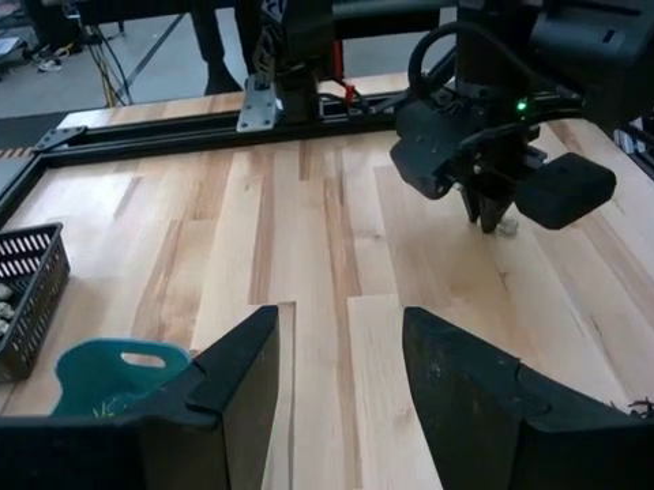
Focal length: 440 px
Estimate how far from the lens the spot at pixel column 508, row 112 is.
32.3 centimetres, roughly.
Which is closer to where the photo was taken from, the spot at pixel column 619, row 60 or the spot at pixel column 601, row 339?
The spot at pixel column 619, row 60 is closest.
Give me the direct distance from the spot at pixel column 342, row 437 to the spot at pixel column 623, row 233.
Somewhere around 31.3 centimetres.
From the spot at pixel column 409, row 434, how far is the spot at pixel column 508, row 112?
Around 23.4 centimetres.
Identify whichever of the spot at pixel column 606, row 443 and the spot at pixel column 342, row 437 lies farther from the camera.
The spot at pixel column 342, row 437 is further.
